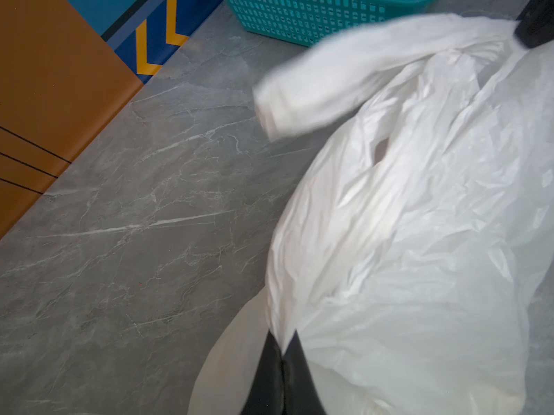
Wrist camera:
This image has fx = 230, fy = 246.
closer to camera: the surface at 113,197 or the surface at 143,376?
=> the surface at 143,376
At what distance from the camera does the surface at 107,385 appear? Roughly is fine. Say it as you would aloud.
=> two hundred eighty-six millimetres
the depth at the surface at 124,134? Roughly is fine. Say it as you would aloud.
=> four hundred twenty-five millimetres
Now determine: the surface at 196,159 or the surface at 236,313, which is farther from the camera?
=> the surface at 196,159
